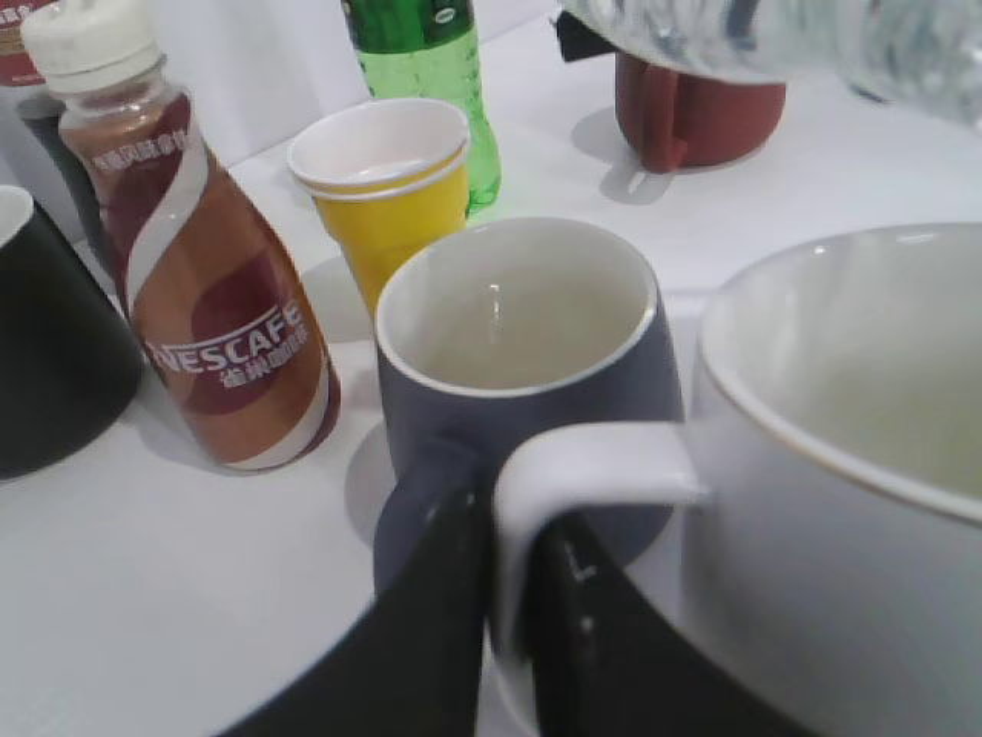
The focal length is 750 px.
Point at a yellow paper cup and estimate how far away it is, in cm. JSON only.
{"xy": [356, 180], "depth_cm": 27.2}
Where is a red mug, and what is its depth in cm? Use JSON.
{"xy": [680, 122], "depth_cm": 37.6}
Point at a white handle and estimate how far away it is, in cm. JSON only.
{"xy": [619, 464], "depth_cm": 9.5}
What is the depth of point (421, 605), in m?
0.084
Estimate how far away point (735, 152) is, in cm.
39.5
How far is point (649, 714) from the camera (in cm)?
6.4
